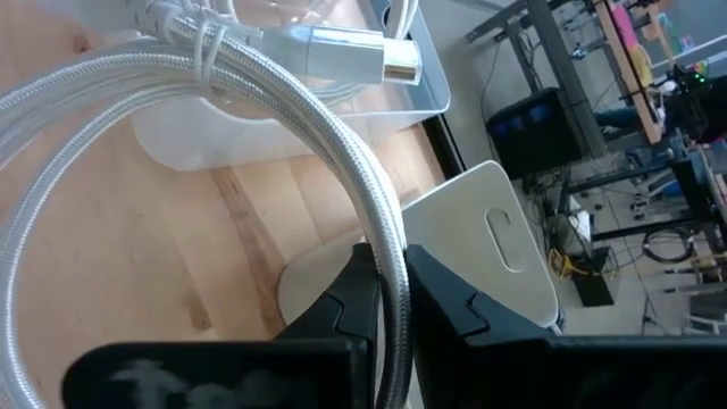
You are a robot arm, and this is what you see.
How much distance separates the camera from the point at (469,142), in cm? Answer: 234
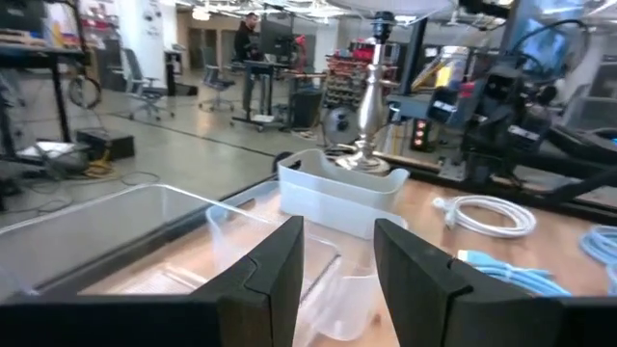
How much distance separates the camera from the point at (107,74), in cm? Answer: 401
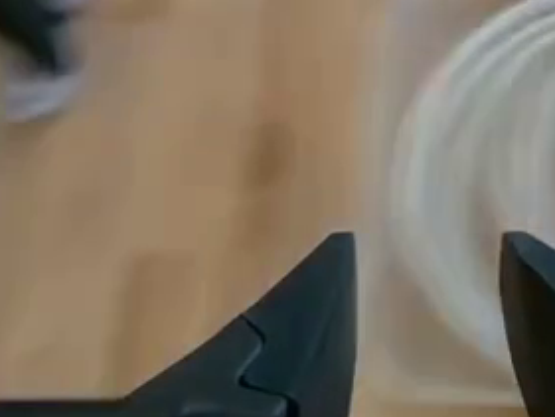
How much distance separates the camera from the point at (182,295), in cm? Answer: 28
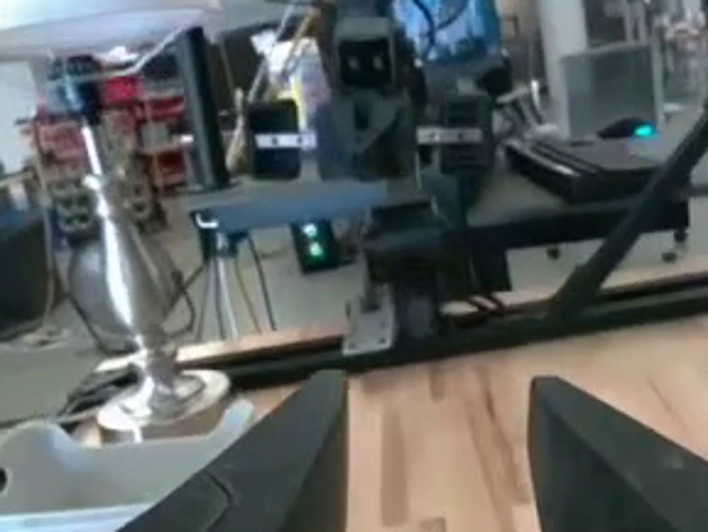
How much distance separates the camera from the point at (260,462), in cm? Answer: 8
